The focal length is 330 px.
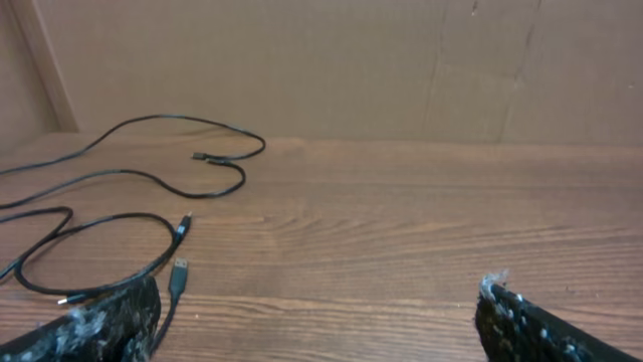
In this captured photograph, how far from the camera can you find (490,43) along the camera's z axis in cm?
53.4

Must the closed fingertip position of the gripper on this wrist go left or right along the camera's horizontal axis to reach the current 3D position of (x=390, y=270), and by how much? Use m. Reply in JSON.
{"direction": "right", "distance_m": 0.069}

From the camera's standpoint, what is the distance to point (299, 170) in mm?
510

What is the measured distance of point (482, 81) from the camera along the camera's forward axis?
563mm

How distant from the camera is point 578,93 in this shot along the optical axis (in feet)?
1.859

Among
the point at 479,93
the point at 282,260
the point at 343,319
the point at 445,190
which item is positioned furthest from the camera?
the point at 479,93

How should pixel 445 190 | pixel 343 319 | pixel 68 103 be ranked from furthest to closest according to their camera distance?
pixel 68 103, pixel 445 190, pixel 343 319

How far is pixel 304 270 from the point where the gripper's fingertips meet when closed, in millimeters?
240

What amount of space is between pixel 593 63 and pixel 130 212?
2.458 ft

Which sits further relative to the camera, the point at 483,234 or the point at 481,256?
the point at 483,234

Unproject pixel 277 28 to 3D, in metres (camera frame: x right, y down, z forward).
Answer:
(-0.074, -0.252, 0.536)

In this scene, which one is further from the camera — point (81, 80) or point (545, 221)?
point (81, 80)

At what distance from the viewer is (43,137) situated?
61.8 centimetres

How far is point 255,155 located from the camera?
55.6 centimetres

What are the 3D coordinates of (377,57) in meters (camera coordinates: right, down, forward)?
(0.093, -0.210, 0.551)

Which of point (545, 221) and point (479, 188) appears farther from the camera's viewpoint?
point (479, 188)

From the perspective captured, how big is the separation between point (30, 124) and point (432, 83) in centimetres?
74.1

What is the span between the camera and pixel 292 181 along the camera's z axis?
18.99 inches

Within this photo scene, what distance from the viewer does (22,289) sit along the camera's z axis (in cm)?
30.4

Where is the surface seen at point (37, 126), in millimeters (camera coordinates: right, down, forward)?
(-543, -106, 616)

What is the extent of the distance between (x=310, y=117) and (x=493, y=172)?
0.324m

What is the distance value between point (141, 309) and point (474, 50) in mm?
600

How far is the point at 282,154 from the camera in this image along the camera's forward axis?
56.1 cm

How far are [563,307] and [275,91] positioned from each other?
0.504 metres

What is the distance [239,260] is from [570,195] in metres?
0.453

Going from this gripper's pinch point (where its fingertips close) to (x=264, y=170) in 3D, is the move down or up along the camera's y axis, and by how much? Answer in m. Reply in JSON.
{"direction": "up", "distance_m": 0.051}

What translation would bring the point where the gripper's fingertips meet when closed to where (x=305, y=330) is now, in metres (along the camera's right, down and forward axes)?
(-0.013, 0.090, 0.176)
